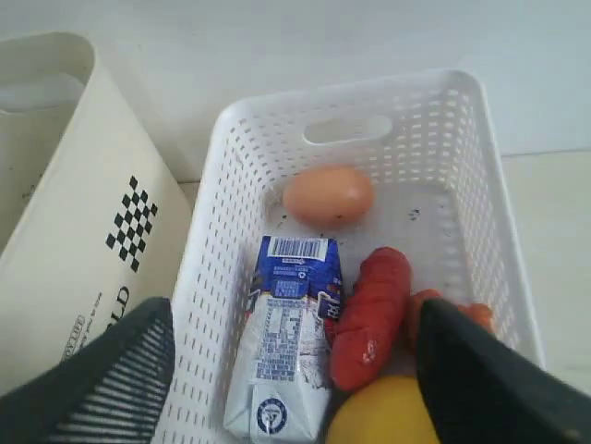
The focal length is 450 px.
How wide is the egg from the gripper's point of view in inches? about 1.6 inches
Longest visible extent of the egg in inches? about 2.3 inches
